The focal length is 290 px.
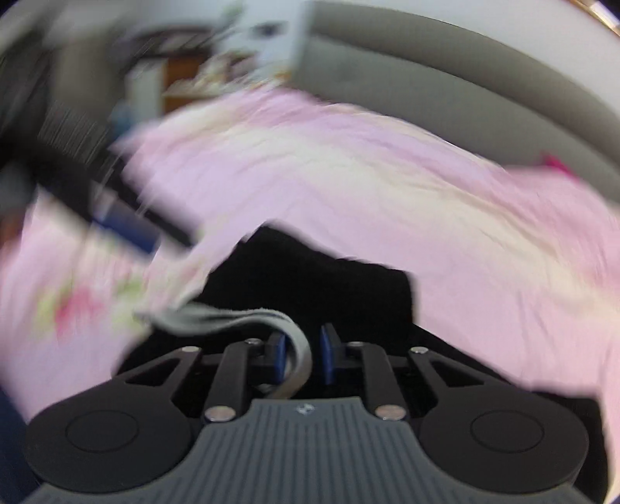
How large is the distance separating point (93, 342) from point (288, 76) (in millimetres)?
1672

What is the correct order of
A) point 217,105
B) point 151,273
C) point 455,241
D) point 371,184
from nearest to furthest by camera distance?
point 151,273, point 455,241, point 371,184, point 217,105

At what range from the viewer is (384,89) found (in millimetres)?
1020

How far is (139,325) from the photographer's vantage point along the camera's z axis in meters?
0.228

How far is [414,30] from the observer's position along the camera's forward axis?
0.864 meters

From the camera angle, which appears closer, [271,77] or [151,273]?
[151,273]

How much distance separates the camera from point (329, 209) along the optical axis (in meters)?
0.392

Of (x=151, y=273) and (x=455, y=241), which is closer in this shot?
(x=151, y=273)

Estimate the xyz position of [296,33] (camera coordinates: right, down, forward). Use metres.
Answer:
(-0.051, -1.306, 1.272)

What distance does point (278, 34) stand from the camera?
1324mm

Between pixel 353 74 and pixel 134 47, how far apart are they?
5.480ft

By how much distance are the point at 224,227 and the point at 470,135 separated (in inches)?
40.92

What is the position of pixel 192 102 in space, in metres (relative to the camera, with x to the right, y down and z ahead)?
(-0.629, -0.870, 1.324)

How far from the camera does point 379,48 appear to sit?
3.218 ft

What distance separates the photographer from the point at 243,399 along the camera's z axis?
6.2 cm

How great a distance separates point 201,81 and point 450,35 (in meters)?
1.370

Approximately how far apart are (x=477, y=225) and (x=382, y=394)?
1.403 ft

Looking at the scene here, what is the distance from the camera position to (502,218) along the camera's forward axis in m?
0.417

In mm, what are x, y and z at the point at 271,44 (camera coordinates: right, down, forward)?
(-210, -1317, 1383)

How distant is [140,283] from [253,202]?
0.198 meters

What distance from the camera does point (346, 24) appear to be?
99.9 centimetres

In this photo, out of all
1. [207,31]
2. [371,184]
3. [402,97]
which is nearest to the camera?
[371,184]

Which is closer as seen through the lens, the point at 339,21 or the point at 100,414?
the point at 100,414
